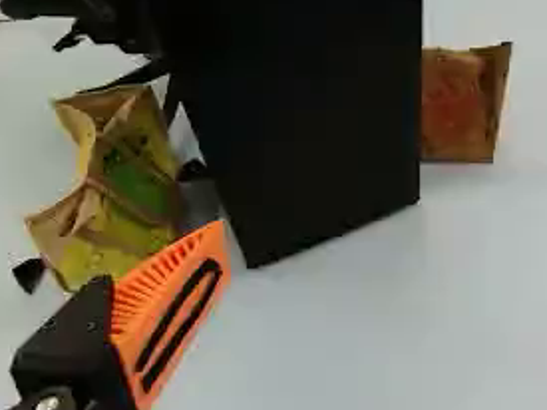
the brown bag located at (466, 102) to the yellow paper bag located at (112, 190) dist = 86 centimetres
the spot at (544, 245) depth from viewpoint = 106 centimetres
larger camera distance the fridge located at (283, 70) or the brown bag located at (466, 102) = The brown bag
